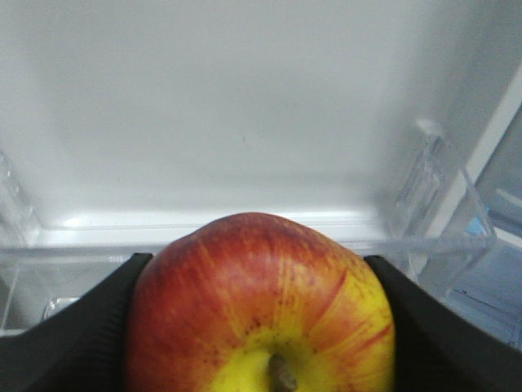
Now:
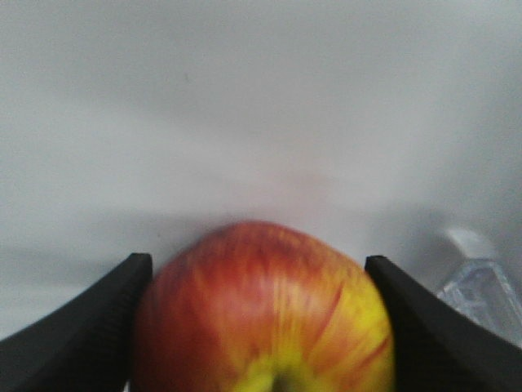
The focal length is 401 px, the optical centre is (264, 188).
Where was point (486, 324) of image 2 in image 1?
[443, 183]
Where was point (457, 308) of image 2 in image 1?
[424, 174]
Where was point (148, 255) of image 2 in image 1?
on the gripper
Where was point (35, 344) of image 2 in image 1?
on the gripper
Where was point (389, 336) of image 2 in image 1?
on the gripper
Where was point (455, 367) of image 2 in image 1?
on the gripper
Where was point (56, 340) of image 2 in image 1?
on the gripper
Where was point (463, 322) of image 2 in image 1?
on the gripper
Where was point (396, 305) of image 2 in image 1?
on the gripper
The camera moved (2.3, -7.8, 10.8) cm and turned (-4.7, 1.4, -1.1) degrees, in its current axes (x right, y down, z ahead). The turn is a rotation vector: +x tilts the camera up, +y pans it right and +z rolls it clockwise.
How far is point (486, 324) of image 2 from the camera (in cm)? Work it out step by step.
Same point in image 1: (443, 183)
Lens distortion: small
Without the rotation = (443, 183) rotated by (4.7, -1.4, 1.1) degrees = (432, 154)
Disparity in y = 154 - 324 = -170 px
Pixels from centre = 154 - 188 = -34 px
Depth = (focal length × move down - pixels from centre × move ahead) / disparity = (401 × (-7.8) - (-34) × 10.8) / (-170) = (-3127.8 - (-367.2)) / (-170) = -2760.6 / (-170) = 16.2 cm
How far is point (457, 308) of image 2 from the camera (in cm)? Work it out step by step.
Same point in image 1: (424, 174)
Lens distortion: small
Without the rotation = (424, 174) rotated by (4.7, -1.4, 1.1) degrees = (414, 144)
Disparity in y = 144 - 308 = -164 px
Pixels from centre = 144 - 188 = -44 px
Depth = (focal length × move down - pixels from centre × move ahead) / disparity = (401 × (-7.8) - (-44) × 10.8) / (-164) = (-3127.8 - (-475.2)) / (-164) = -2652.6 / (-164) = 16.2 cm
